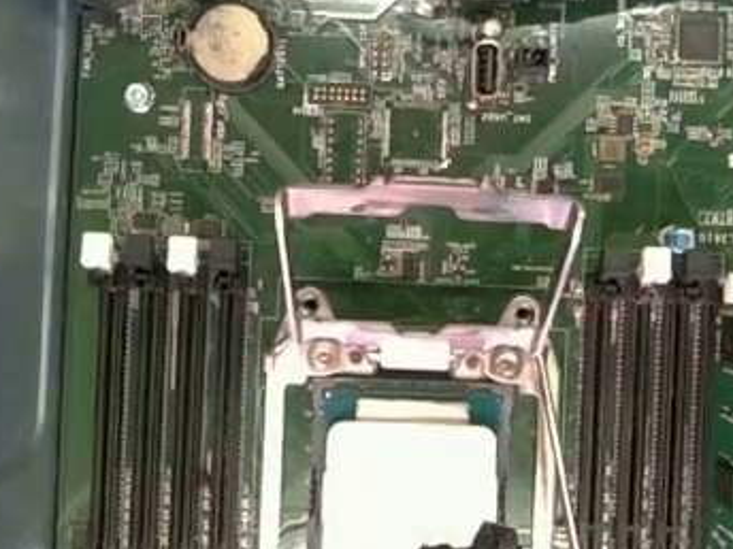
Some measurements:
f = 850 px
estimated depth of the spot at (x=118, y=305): 22 cm.
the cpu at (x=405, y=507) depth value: 21 cm.
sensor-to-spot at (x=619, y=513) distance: 22 cm.
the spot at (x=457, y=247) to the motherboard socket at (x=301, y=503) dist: 8 cm.
